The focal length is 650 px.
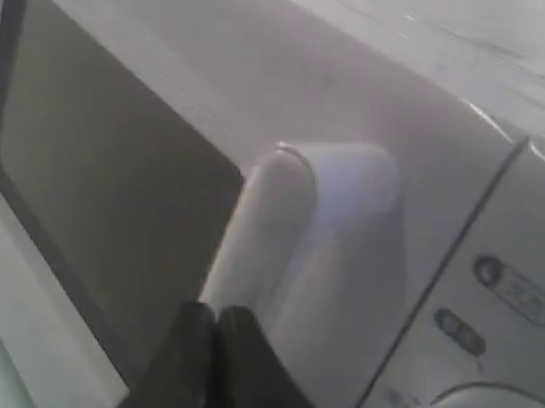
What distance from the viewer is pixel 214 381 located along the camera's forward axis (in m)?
0.097

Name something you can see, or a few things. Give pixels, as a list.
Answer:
- handle (292,223)

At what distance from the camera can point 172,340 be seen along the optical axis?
100 mm

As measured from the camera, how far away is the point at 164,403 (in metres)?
0.082

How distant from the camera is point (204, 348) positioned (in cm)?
9.8
